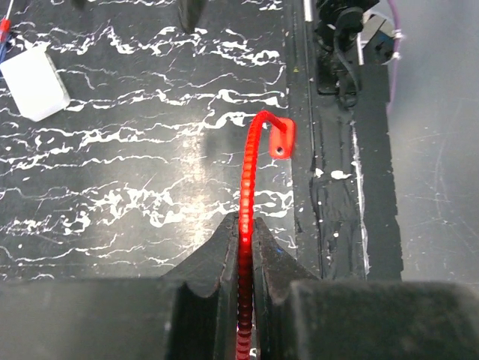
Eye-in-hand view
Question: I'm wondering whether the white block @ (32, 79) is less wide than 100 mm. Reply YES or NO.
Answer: YES

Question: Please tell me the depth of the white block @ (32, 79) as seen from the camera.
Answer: 497 mm

